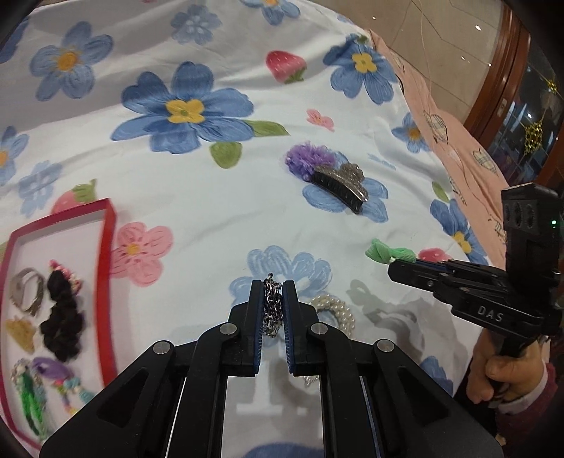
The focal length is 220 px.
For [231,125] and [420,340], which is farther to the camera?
[231,125]

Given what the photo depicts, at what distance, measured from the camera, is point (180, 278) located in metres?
0.19

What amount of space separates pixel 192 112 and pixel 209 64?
13.3 cm

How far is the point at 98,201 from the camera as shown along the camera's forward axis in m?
0.19

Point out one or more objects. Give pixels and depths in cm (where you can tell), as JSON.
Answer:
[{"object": "white pearl bracelet", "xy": [335, 310]}, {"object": "shallow red-rimmed cardboard box", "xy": [103, 282], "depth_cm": 15.2}, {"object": "flowered bedsheet", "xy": [197, 197], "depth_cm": 24.9}, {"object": "green fabric hair tie", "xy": [388, 252]}, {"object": "silver curb-link metal chain", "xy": [272, 310]}]

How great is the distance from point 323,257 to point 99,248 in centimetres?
23.3

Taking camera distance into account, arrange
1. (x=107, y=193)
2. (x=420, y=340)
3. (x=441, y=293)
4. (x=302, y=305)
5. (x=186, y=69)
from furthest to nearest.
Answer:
(x=186, y=69) → (x=107, y=193) → (x=420, y=340) → (x=441, y=293) → (x=302, y=305)

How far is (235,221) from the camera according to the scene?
0.24 meters

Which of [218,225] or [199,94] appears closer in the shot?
[218,225]

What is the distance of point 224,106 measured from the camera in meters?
0.38

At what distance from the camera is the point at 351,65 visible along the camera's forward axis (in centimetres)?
45.9

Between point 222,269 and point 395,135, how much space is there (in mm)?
562

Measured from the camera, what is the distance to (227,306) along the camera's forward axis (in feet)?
0.60

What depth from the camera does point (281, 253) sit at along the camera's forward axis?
23.1 centimetres

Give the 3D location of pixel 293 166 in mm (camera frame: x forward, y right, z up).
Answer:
(326, 33, 101)

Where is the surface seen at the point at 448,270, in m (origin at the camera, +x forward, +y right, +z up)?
(0.150, 0.164, -0.036)

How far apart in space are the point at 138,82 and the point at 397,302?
0.55 m

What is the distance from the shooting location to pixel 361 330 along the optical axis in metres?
0.19
